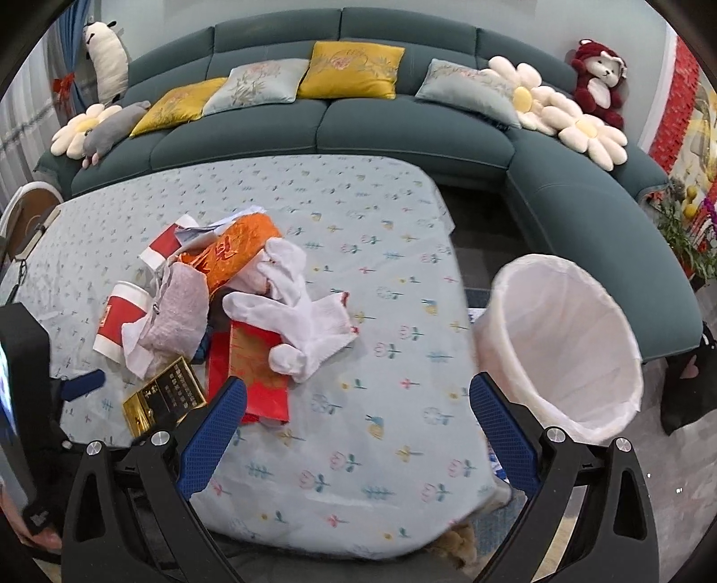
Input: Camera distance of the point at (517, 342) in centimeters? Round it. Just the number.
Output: 43
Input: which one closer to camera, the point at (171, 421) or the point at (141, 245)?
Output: point at (171, 421)
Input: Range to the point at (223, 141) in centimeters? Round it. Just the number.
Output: 76
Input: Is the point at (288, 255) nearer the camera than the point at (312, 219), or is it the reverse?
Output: point at (288, 255)
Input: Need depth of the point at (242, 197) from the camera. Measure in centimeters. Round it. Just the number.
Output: 40
